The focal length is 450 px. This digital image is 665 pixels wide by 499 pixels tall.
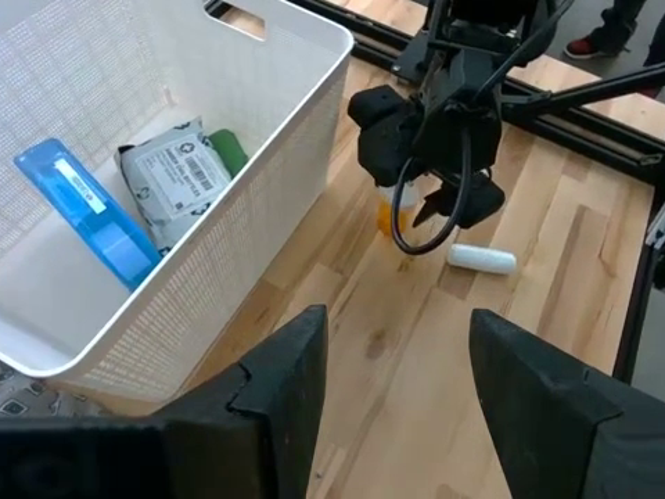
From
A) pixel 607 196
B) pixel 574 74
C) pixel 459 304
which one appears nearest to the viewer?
pixel 459 304

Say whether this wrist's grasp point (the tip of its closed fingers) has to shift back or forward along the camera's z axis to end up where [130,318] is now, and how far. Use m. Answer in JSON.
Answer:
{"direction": "forward", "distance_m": 0.183}

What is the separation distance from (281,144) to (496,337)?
1.021ft

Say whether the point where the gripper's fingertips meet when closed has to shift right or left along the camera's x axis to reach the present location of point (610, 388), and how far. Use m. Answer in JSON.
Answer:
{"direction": "right", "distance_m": 0.024}

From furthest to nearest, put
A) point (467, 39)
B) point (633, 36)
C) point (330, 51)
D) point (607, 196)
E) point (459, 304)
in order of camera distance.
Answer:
point (633, 36)
point (607, 196)
point (459, 304)
point (330, 51)
point (467, 39)

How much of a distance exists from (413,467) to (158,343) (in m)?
0.27

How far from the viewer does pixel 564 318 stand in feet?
1.71

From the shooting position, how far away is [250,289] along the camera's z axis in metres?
0.52

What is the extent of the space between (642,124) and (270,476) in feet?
2.71

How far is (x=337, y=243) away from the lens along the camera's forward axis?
0.56m

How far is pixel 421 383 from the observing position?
1.572 feet

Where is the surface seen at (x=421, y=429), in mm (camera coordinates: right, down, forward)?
(93, 186, 457)

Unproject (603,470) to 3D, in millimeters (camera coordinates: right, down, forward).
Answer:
(35, 29, 55)

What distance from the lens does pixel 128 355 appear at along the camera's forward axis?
0.32 meters

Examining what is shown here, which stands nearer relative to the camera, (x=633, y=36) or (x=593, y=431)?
(x=593, y=431)

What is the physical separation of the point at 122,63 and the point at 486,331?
1.957ft

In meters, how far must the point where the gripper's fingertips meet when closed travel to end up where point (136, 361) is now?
0.29

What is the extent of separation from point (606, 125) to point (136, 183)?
655mm

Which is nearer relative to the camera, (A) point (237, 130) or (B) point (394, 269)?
(B) point (394, 269)

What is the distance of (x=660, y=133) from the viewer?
0.67m

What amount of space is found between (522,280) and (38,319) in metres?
0.55

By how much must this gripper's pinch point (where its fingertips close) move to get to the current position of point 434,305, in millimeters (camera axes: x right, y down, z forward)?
(102, 46, 414)

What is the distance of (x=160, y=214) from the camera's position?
50.8 centimetres

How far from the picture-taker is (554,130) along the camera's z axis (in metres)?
0.64

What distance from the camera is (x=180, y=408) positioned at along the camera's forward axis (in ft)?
0.20

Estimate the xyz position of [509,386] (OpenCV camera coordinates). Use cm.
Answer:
(3.3, 2.6, 8.2)

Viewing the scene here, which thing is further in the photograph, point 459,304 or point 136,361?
point 459,304
